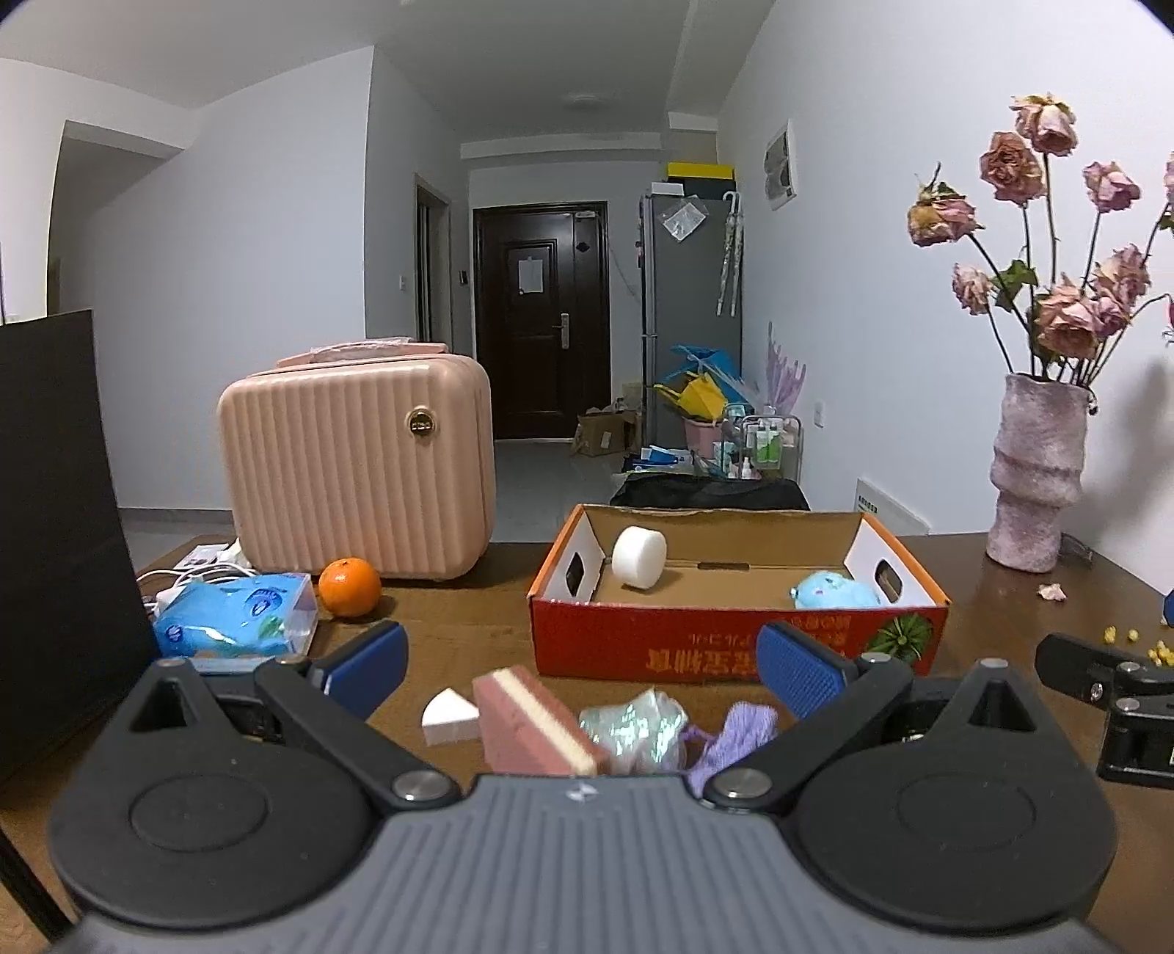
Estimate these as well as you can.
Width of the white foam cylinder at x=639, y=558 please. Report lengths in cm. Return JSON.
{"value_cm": 5.8}
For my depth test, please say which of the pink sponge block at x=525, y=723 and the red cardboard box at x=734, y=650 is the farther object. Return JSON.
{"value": "red cardboard box"}
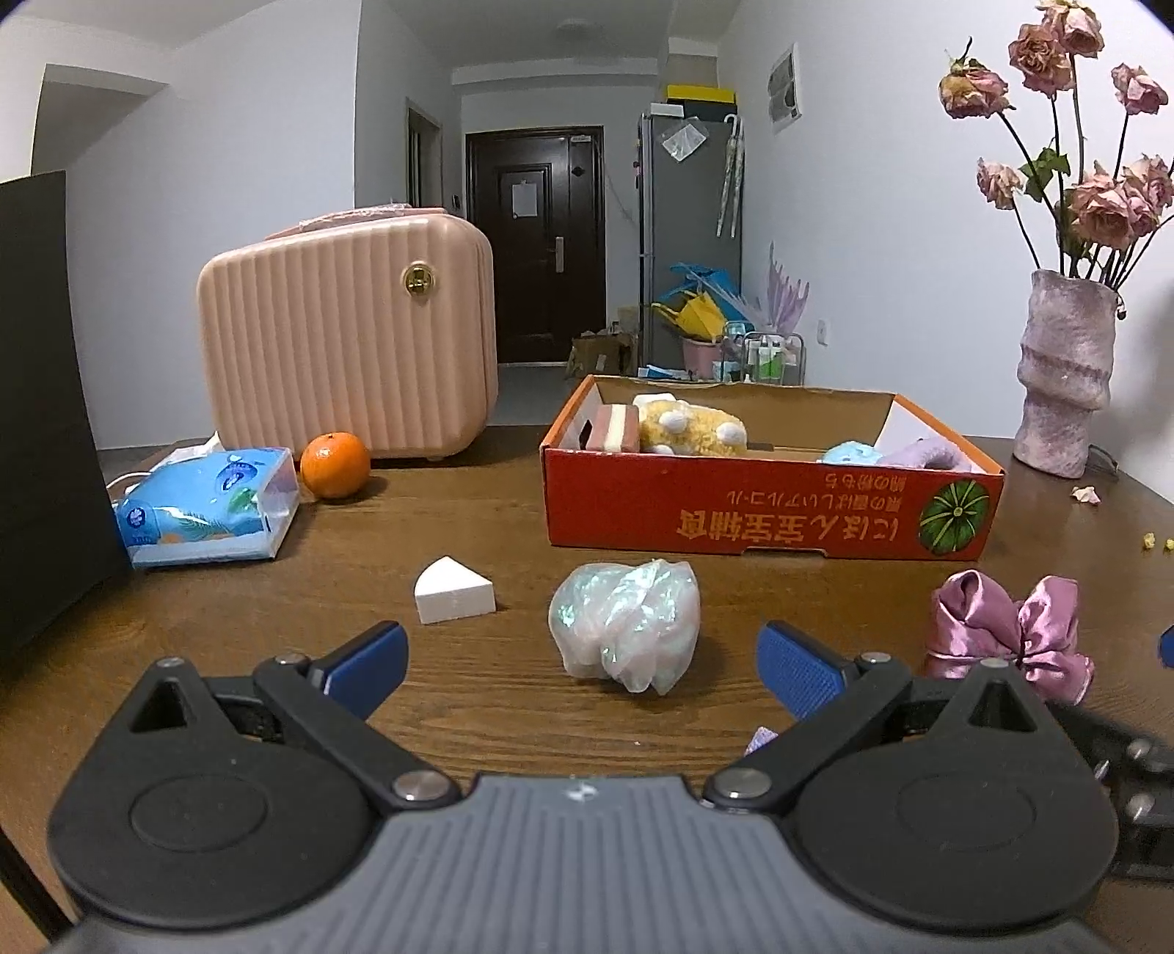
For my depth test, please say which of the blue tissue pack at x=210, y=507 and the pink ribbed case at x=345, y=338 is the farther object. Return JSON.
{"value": "pink ribbed case"}
